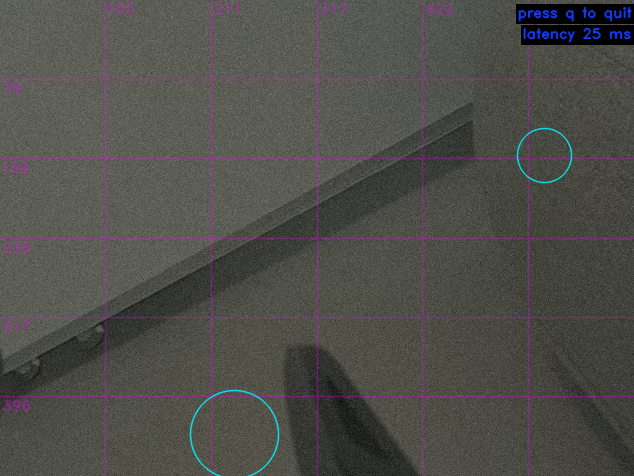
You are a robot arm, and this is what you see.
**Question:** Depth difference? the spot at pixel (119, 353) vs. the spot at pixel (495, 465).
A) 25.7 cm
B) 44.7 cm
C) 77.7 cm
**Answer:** A

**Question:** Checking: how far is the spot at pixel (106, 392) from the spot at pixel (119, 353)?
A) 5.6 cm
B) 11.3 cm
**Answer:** A

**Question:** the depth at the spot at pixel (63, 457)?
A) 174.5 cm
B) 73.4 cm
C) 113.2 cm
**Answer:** B

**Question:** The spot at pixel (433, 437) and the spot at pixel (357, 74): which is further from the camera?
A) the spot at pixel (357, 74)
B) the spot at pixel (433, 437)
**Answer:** A

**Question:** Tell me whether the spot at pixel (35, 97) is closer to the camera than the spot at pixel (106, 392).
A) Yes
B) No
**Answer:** A

